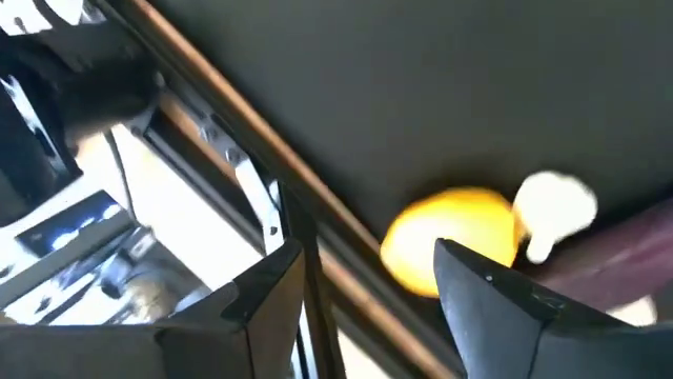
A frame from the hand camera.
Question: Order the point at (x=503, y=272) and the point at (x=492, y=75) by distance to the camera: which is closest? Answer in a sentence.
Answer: When the point at (x=503, y=272) and the point at (x=492, y=75) are compared by distance to the camera, the closer is the point at (x=503, y=272).

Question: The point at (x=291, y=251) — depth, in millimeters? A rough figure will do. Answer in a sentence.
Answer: The distance from the camera to the point at (x=291, y=251) is 94 mm.

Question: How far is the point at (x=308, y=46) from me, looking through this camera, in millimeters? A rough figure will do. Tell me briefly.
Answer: The depth of the point at (x=308, y=46) is 190 mm.

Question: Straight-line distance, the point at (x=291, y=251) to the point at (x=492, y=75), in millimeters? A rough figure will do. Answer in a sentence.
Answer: Going straight from the point at (x=291, y=251) to the point at (x=492, y=75) covers 135 mm.

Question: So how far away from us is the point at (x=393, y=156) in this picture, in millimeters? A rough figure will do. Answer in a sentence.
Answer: Along the camera's viewing axis, the point at (x=393, y=156) is 209 mm out.

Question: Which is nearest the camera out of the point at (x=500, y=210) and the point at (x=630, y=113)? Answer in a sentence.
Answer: Of the point at (x=630, y=113) and the point at (x=500, y=210), the one nearer the lens is the point at (x=630, y=113).

